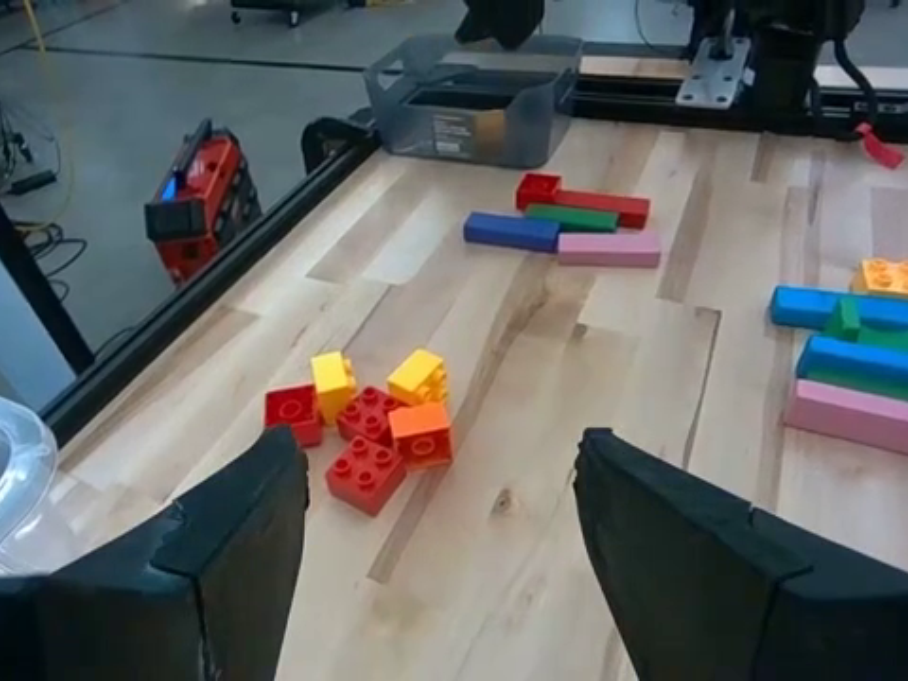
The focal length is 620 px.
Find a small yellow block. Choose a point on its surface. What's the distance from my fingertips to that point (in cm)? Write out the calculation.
Where the fingertips would meet: pixel (444, 453), depth ~ 11.0 cm
Small yellow block: pixel (417, 386), depth ~ 35.8 cm
Forward = object depth - fingertip depth = 35.8 - 11.0 = 24.8 cm
Right of the fingertips ~ 0.7 cm
Down from the fingertips ~ 0.5 cm
Straight-line distance = sqrt(forward**2 + right**2 + down**2) = sqrt(24.8**2 + 0.7**2 + 0.5**2) = 24.8 cm
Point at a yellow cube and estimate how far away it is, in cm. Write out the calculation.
Location: (330, 366)
Opposite edges: (329, 352), (339, 410)
Apparent size = sqrt((339 - 329)**2 + (410 - 352)**2) = 59 px
Physical size ~ 3.8 cm
Distance = focal length * physical size / apparent size = 620 * 3.8 / 59 = 39.9 cm
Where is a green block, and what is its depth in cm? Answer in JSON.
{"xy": [577, 220], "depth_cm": 49.2}
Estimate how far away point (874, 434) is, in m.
0.320
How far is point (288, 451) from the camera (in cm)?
9.3
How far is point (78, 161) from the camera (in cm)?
286.7
